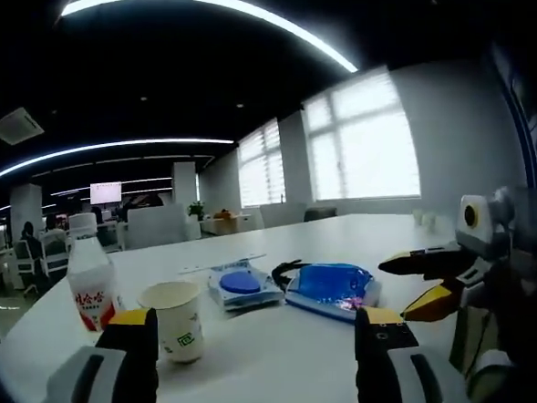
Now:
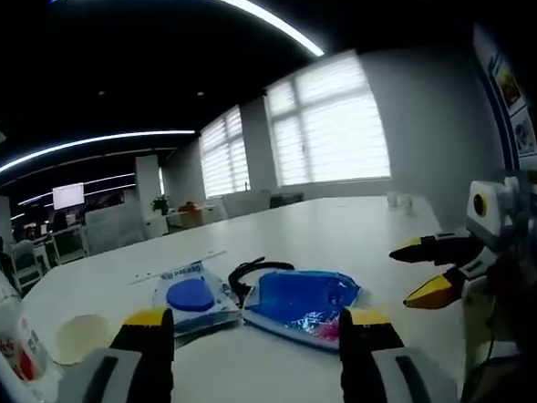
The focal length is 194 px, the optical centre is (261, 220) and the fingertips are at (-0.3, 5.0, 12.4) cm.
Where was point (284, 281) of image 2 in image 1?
[319, 271]
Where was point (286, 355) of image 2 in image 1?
[320, 326]
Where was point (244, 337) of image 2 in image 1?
[286, 313]
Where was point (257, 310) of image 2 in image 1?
[297, 291]
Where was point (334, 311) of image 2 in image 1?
[354, 294]
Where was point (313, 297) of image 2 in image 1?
[339, 283]
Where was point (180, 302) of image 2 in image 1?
[233, 286]
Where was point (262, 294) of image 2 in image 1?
[301, 281]
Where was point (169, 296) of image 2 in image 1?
[222, 282]
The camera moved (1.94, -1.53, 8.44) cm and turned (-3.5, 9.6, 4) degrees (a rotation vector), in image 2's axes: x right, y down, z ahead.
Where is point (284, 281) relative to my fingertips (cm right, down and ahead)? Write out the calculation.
In image 1: (319, 271)
Lens distortion: small
Corrected for the turn = (319, 271) rotated by (3.5, -9.6, -4) degrees = (287, 254)
Shift in y = 254 - 281 = -27 px
Pixels from centre = 254 - 220 = 34 px
Depth = (focal length × move down - pixels from centre × move ahead) / shift = (194 × (-1.53) - 34 × 8.44) / (-27) = (-296.82 - 286.96) / (-27) = -583.78 / (-27) = 21.6 cm
Right of the camera ≈ 2.8 cm
Down from the camera ≈ 7.0 cm
From the fingertips = (right, down, depth) - fingertips = (2.8, 7.0, 21.6) - (-0.3, 5.0, 12.4) = (3.1, 2.0, 9.2) cm
Is that point where the fingertips would close? no
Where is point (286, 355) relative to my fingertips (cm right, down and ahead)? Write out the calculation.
In image 1: (320, 326)
Lens distortion: too large to triangulate
Estimated depth ≈ 15.9 cm
Right of the camera ≈ 2.6 cm
Down from the camera ≈ 13.5 cm
From the fingertips = (right, down, depth) - fingertips = (2.6, 13.5, 15.9) - (-0.3, 5.0, 12.4) = (2.9, 8.5, 3.5) cm
Is that point where the fingertips would close? no
